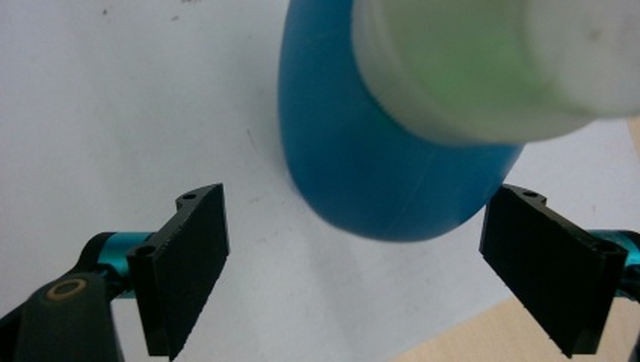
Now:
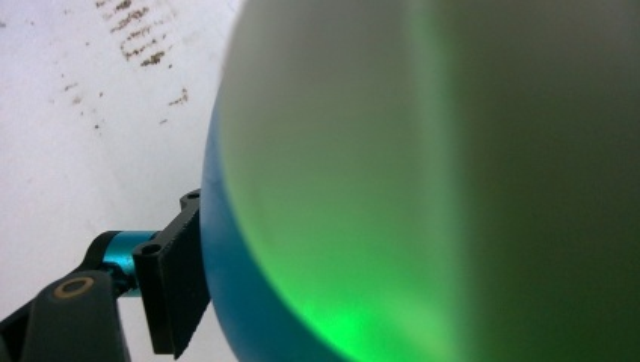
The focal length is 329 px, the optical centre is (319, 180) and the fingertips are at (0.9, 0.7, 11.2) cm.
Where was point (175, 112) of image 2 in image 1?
[188, 9]
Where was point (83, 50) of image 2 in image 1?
out of view
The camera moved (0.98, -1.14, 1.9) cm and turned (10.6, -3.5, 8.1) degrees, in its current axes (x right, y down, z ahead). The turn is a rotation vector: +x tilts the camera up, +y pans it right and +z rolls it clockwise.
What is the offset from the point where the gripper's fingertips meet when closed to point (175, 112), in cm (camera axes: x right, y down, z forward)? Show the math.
Match in image 1: (188, 9)
Lens distortion: small
Corrected for the turn = (188, 9) rotated by (-10.6, 3.5, -8.1) degrees = (202, 99)
Disparity in x = 202 - 175 = 27 px
Pixels from centre = 202 - 319 = -117 px
Depth = (focal length · move right - pixels from centre · move ahead) / disparity = (329 · 0.98 - (-117) · 1.9) / 27 = (322.42 - (-222.3)) / 27 = 544.72 / 27 = 20.2 cm
Right of the camera = (x - centre x) · depth / focal length = (175 - 319) · 20.2 / 329 = -8.8 cm
Down from the camera = (y - centre y) · depth / focal length = (112 - 180) · 20.2 / 329 = -4.2 cm
From the fingertips = (right, down, depth) - fingertips = (-8.8, -4.2, 20.2) - (0.9, 0.7, 11.2) = (-9.7, -4.9, 9.0) cm
Would the fingertips close on that exact spot? no
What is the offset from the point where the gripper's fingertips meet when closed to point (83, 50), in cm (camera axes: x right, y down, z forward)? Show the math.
Match in image 1: out of view, so can't triangulate
Estimated depth ≈ 21.4 cm
Right of the camera ≈ -15.5 cm
Down from the camera ≈ -8.6 cm
From the fingertips = (right, down, depth) - fingertips = (-15.5, -8.6, 21.4) - (0.9, 0.7, 11.2) = (-16.4, -9.3, 10.2) cm
Would the fingertips close on that exact spot? no
